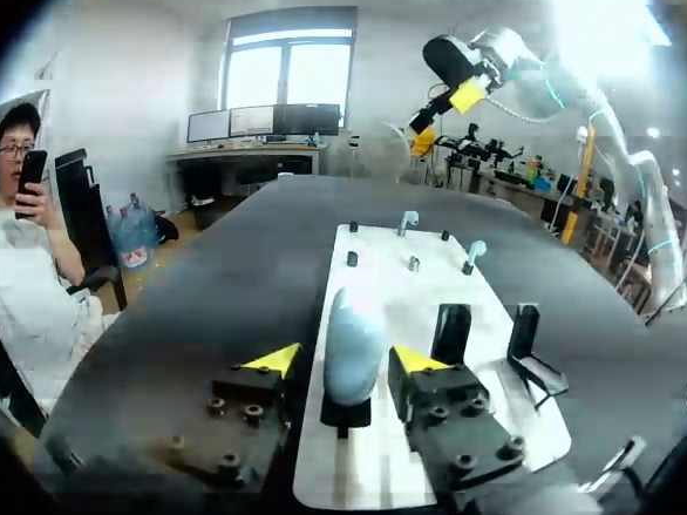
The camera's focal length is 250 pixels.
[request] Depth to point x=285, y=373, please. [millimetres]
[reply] 84 millimetres
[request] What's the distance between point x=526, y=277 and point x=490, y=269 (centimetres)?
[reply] 5.5 centimetres
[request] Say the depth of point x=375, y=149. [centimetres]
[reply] 125.6 centimetres
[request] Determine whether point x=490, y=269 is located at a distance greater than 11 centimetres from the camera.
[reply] yes
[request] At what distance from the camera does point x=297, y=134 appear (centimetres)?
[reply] 216.0 centimetres
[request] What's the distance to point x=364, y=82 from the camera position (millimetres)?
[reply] 2186 millimetres
